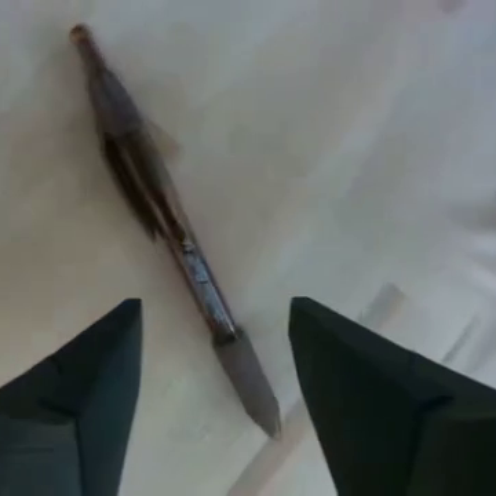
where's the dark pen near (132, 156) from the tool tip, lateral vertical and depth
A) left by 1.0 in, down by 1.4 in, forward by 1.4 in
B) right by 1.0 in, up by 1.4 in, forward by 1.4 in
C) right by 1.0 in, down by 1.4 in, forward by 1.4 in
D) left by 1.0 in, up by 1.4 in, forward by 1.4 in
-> D) left by 1.0 in, up by 1.4 in, forward by 1.4 in
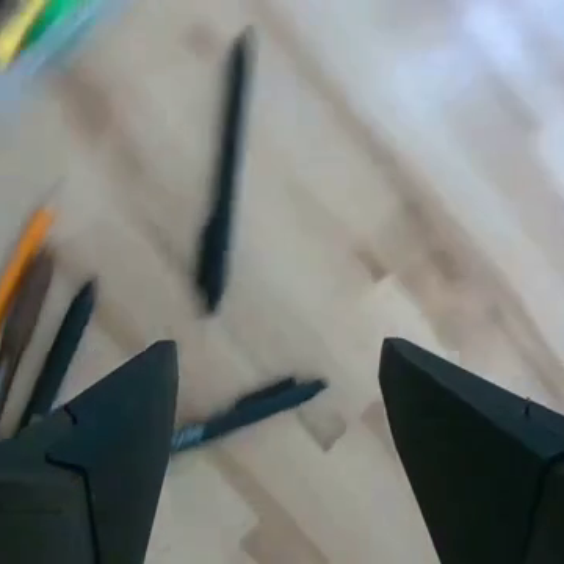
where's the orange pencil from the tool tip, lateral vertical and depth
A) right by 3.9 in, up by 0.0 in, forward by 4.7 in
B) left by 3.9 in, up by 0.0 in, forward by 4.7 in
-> B) left by 3.9 in, up by 0.0 in, forward by 4.7 in
